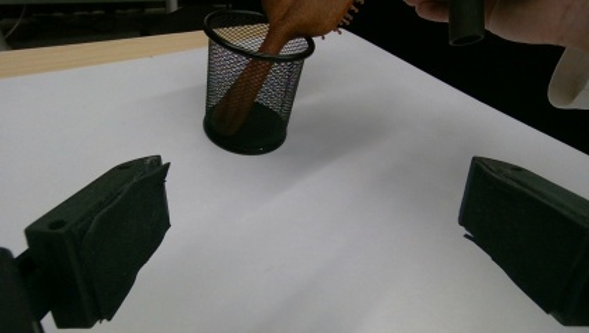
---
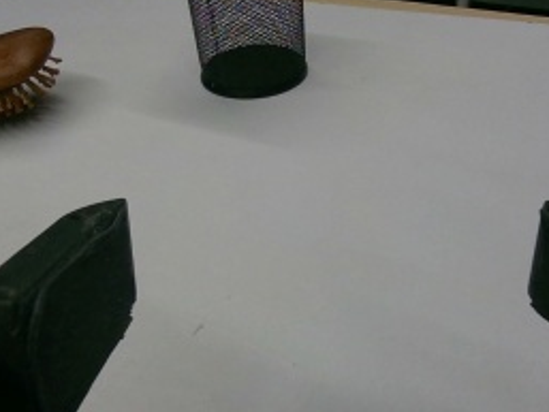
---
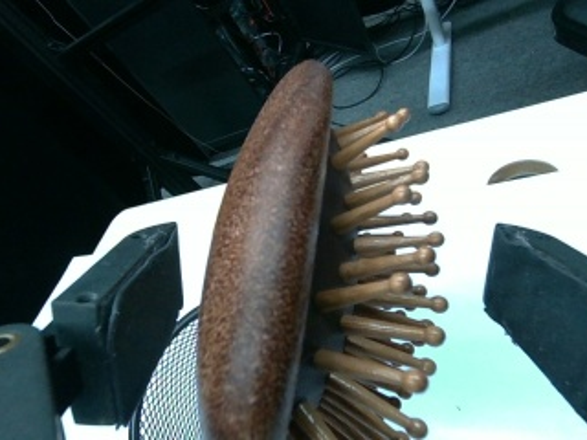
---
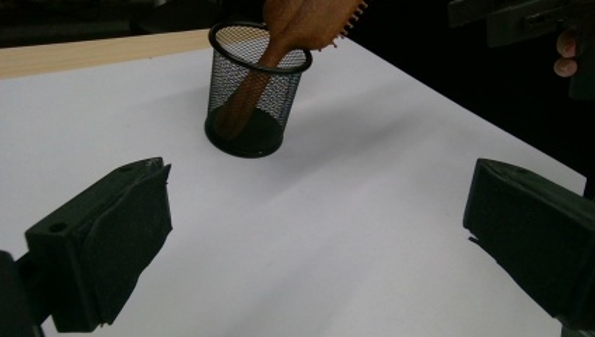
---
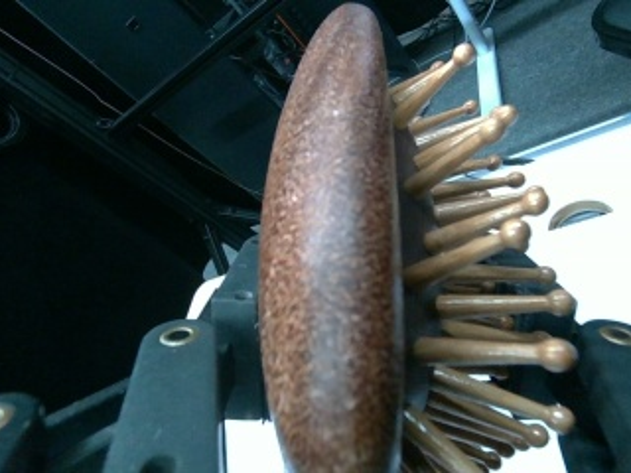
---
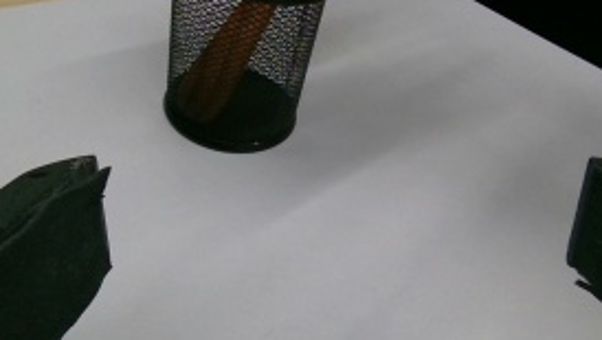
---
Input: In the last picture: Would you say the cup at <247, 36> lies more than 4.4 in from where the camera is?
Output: yes
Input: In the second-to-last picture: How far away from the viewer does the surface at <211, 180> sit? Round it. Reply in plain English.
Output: Estimated at 64 in.
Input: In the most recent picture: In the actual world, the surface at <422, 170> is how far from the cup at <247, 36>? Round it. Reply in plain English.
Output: Around 6 in.
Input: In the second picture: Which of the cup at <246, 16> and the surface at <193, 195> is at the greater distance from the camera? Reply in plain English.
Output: That's the cup at <246, 16>.
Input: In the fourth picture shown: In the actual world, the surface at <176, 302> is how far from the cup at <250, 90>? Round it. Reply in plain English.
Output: About 7 in, straight-line.
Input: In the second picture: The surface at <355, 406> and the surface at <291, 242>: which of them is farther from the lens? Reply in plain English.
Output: The surface at <291, 242>, by depth.
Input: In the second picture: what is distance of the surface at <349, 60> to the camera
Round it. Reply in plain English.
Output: 14 in.
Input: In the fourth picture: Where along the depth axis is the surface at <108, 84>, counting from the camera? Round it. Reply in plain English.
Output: I'd say 13 in.
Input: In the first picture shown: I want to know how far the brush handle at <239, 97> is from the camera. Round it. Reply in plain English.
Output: The brush handle at <239, 97> sits about 10 in away.
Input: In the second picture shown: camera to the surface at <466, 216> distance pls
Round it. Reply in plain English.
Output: I'd say 9 in.
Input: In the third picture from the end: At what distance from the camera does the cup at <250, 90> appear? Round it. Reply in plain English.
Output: About 10 in from the camera.
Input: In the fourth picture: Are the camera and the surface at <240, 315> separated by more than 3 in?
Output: yes
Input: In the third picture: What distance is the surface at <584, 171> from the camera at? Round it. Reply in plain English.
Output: It's about 10 in away.
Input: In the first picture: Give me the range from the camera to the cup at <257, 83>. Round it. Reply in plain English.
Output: The camera is 9 in from the cup at <257, 83>.
